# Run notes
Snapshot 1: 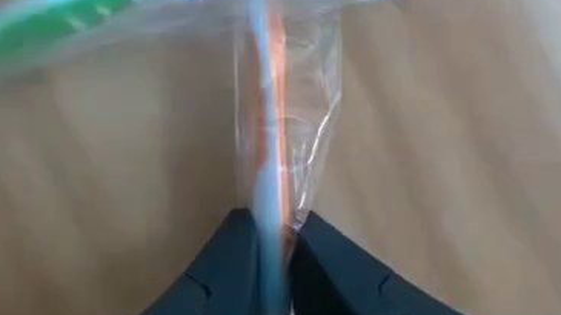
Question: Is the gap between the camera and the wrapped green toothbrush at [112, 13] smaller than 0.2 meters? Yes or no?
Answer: yes

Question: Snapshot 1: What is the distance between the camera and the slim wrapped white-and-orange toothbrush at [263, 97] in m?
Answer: It's roughly 0.098 meters from the lens.

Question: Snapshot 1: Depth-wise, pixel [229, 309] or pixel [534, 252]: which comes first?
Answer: Pixel [229, 309] is closer.

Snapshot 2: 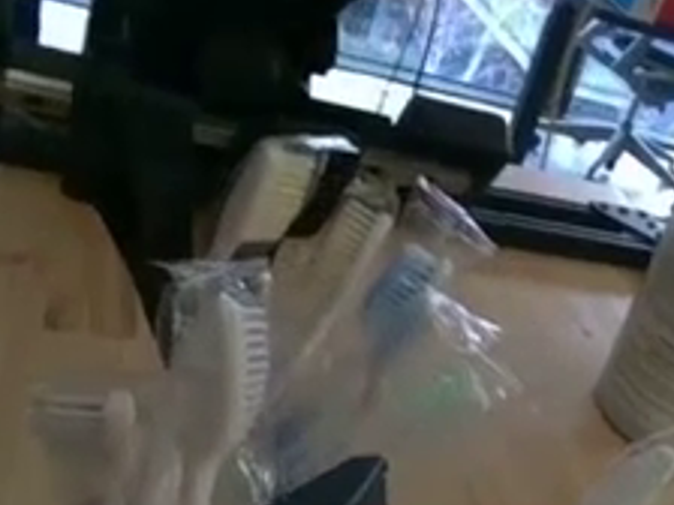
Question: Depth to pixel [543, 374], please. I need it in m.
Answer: The depth is 0.601 meters.

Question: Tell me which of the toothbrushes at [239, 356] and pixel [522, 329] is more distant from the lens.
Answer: Looks like pixel [522, 329].

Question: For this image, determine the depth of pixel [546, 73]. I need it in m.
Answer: I'd say 2.725 meters.

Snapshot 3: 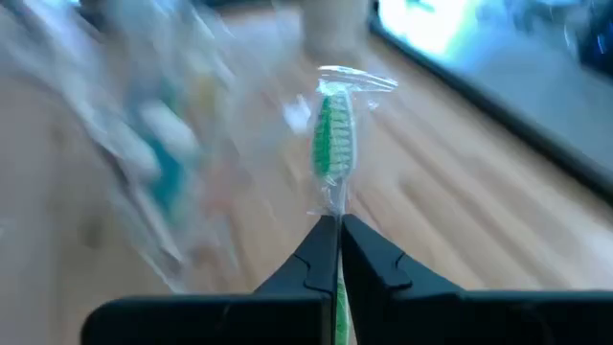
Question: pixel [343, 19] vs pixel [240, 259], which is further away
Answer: I'd go with pixel [343, 19].

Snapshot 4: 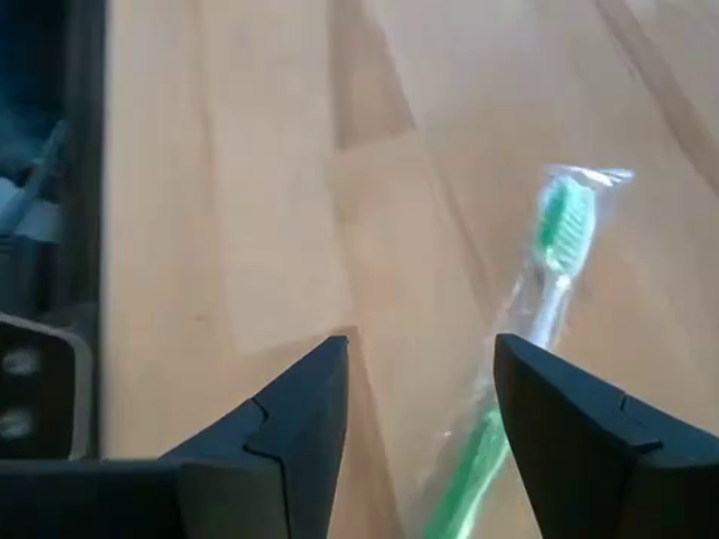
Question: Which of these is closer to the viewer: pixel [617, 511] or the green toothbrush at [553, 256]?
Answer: Pixel [617, 511], I think.

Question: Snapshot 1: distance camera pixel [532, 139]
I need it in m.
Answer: About 0.122 meters from the camera.

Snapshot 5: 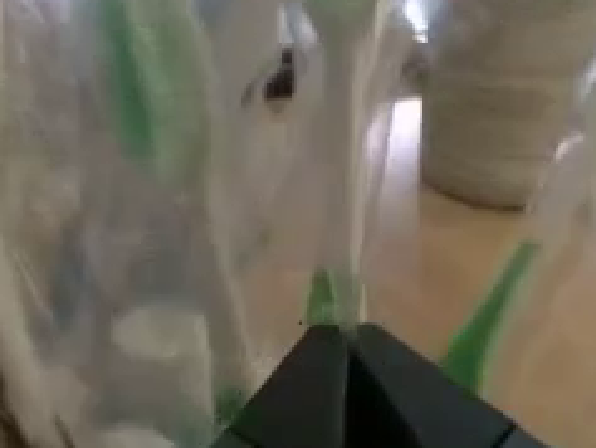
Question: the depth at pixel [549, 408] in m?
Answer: It's about 0.308 meters away.

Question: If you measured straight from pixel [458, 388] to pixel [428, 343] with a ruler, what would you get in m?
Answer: About 0.269 meters, straight-line.

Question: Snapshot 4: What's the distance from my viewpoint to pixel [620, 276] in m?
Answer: Close to 0.146 meters.

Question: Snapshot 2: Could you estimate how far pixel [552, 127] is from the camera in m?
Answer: It's 3.193 meters away.

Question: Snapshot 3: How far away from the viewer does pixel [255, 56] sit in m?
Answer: I'd estimate 0.498 meters.

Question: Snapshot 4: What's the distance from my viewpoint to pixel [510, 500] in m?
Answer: That's 0.130 meters.

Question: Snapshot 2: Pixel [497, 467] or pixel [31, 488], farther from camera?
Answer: Pixel [497, 467] is further away.

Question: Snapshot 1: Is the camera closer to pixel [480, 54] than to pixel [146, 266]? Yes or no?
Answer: no

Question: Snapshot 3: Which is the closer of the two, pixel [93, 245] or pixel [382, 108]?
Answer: Pixel [93, 245] is nearer the lens.

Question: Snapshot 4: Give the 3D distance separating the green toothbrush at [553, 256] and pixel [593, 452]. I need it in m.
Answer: That's roughly 0.093 meters.

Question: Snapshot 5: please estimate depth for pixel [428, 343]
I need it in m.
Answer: Estimated at 0.348 meters.

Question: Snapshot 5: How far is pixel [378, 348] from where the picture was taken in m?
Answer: I'd estimate 0.095 meters.

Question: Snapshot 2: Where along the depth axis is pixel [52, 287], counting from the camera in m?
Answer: Approximately 0.555 meters.

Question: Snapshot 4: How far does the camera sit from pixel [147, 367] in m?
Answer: It's about 0.174 meters away.

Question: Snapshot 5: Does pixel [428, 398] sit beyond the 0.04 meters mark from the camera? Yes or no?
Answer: yes

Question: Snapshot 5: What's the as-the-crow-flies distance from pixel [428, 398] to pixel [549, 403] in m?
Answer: Close to 0.250 meters.

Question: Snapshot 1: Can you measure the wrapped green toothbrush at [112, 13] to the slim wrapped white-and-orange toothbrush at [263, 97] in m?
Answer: Close to 0.034 meters.

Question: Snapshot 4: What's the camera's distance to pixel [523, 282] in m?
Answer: 0.153 meters, roughly.

